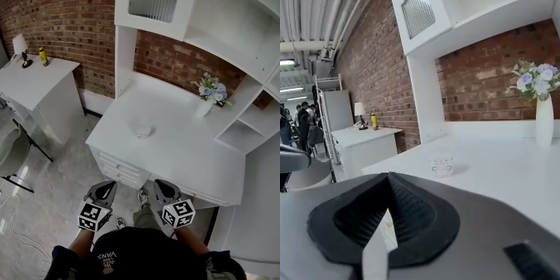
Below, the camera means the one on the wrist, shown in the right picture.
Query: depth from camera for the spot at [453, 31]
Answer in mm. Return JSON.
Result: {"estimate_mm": 410}
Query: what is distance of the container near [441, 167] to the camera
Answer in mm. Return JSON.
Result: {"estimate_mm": 403}
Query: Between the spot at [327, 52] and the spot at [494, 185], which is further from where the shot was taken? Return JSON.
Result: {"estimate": "spot at [327, 52]"}
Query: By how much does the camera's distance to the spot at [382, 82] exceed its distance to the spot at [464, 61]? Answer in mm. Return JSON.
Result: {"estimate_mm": 650}
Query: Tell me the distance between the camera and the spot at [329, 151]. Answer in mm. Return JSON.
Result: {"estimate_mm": 2376}
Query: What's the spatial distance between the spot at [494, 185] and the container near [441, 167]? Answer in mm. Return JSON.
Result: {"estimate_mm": 158}
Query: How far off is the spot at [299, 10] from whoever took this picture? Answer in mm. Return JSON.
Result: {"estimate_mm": 698}
